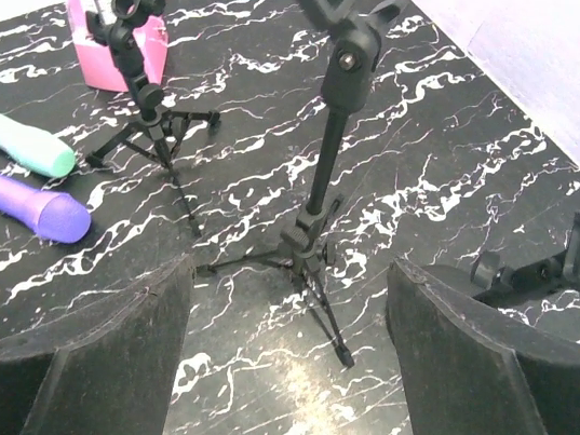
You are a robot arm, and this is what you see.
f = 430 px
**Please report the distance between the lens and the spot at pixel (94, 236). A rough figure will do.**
18 inches.

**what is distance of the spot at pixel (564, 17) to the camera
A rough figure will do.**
18 inches.

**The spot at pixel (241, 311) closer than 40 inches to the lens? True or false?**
True.

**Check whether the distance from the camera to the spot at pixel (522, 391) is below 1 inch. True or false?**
False.

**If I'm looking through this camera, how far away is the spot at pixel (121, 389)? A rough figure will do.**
4 inches.

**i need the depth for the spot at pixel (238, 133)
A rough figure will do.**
20 inches.

